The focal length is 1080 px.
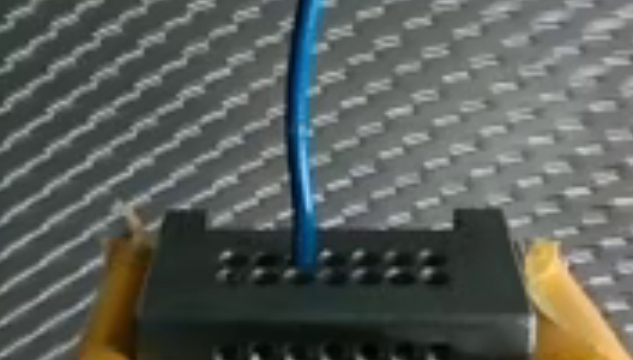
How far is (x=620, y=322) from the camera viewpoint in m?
0.48

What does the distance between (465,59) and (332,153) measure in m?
0.07

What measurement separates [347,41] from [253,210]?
9.5 cm

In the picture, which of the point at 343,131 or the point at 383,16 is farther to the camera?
the point at 343,131

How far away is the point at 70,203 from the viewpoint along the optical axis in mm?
509

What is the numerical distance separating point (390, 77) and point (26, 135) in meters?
0.17

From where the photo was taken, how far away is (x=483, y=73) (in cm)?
44.0

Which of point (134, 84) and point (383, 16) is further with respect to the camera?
point (134, 84)

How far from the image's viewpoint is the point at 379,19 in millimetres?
437

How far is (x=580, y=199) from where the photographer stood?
1.500ft

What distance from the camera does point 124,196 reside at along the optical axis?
19.75 inches

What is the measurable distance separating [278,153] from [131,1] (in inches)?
3.58

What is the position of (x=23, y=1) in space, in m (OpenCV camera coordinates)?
(-0.127, -0.077, 0.465)

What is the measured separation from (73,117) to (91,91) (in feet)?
0.05

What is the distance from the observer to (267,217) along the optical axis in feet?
1.61

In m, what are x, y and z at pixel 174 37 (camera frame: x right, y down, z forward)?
(-0.061, -0.061, 0.459)

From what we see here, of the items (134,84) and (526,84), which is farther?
(134,84)

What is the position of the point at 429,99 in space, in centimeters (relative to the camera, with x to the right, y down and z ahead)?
(4.7, -3.4, 44.9)

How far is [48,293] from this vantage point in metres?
0.54

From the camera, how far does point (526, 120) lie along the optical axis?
44.5cm

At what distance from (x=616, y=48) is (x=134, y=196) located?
22.4cm
